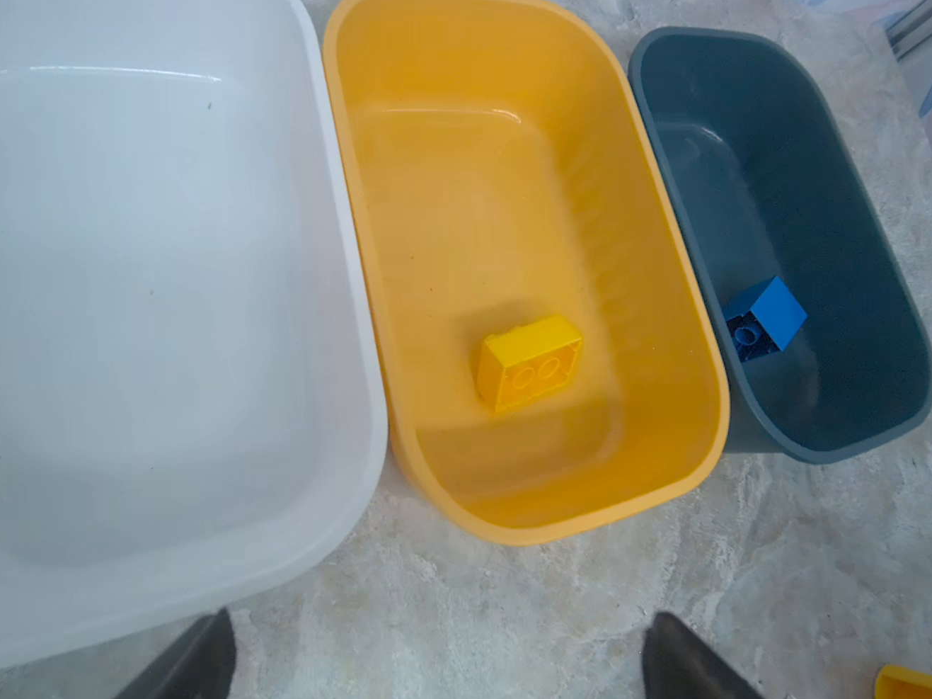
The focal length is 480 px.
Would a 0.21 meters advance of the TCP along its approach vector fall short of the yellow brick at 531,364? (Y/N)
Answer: N
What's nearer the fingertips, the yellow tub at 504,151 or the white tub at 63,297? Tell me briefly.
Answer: Go with the white tub.
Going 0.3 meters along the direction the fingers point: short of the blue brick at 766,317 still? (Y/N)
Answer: N
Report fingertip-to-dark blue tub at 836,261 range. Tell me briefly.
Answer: Around 0.366 meters to the dark blue tub at 836,261.
